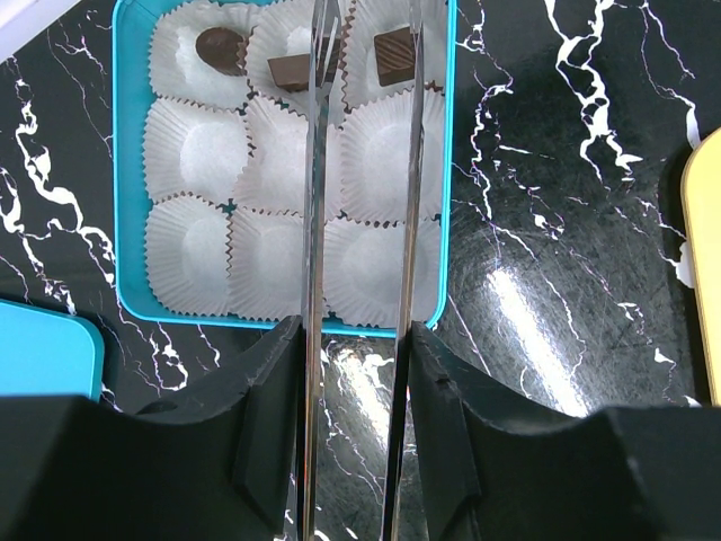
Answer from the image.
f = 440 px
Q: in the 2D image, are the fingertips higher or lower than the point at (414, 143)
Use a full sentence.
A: The fingertips are lower in the 2D image.
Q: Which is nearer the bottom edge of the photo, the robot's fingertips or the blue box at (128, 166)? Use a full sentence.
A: The robot's fingertips are nearer the bottom of the photo than the blue box at (128, 166).
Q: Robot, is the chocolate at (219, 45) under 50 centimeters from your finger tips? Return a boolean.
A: True
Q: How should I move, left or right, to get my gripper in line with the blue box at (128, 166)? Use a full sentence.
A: To grasp the blue box at (128, 166), the jaws have to slide left.
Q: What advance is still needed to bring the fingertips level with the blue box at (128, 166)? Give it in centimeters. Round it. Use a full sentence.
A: Along where the gripper points, the separation between its tips and the blue box at (128, 166) is 13 centimeters.
